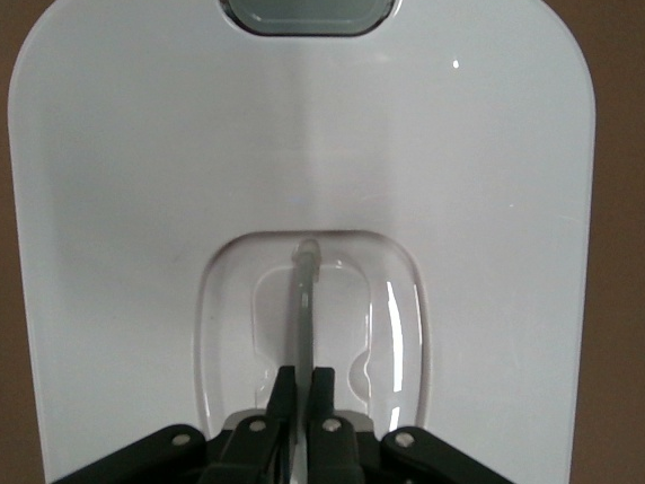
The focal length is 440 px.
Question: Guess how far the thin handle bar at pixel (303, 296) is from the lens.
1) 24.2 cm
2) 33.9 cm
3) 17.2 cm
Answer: 3)

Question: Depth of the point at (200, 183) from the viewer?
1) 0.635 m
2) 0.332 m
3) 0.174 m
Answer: 3)

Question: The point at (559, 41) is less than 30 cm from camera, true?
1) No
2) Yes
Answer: 2)

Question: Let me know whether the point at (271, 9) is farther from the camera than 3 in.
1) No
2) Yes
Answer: 2)

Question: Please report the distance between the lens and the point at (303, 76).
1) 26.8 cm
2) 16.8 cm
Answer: 2)

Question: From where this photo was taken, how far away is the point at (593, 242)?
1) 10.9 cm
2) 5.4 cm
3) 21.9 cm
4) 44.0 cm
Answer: 3)

